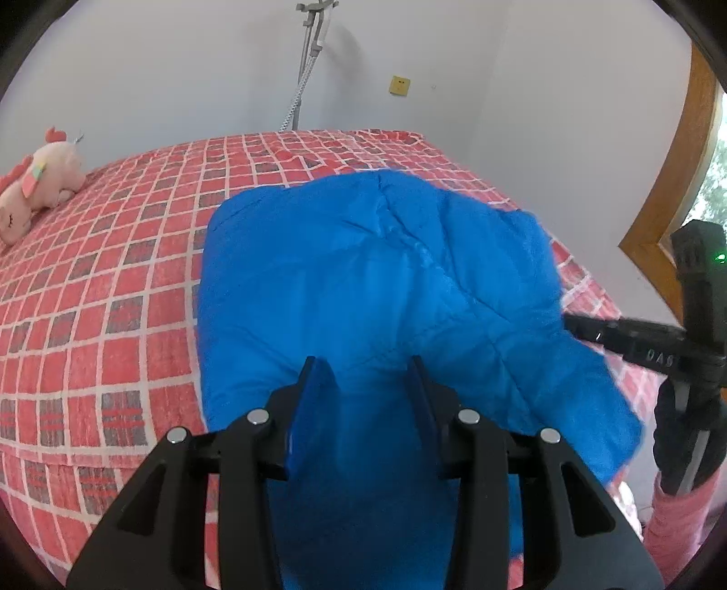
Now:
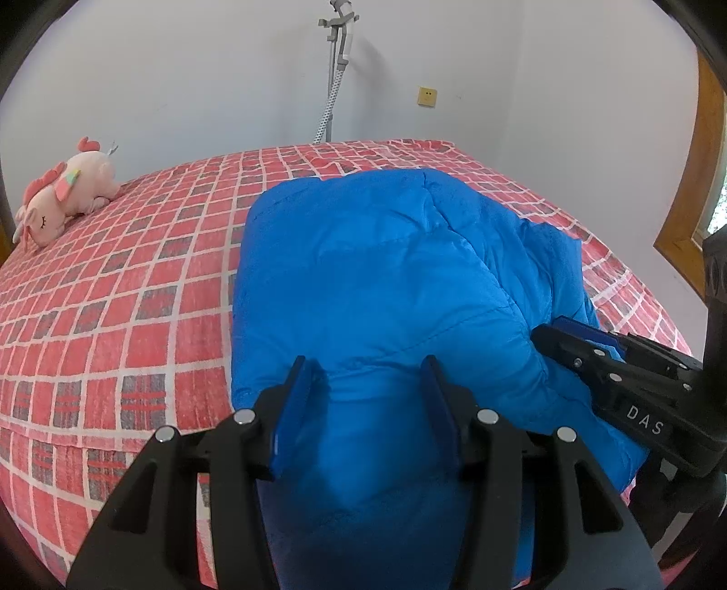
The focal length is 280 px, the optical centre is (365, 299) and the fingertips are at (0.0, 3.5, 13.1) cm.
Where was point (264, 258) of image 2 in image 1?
[226, 268]
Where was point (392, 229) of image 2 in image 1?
[347, 236]
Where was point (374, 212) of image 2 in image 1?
[328, 219]
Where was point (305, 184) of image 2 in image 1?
[264, 192]
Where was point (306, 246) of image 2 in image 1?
[266, 254]
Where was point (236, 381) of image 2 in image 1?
[209, 395]
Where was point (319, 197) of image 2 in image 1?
[277, 205]
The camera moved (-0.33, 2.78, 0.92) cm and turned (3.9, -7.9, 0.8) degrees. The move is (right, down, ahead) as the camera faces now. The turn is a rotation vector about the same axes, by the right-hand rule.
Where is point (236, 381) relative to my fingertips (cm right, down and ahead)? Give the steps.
Match in image 1: (209, 395)
Lens distortion: too large to triangulate
Depth: about 11.5 cm
Right of the camera: about -5.9 cm
Down from the camera: about 3.8 cm
From the fingertips = (right, down, depth) - fingertips = (-5.9, 3.8, 11.5) - (0.0, 3.5, 13.1) = (-5.9, 0.3, -1.6) cm
Is that point where the fingertips would close? no
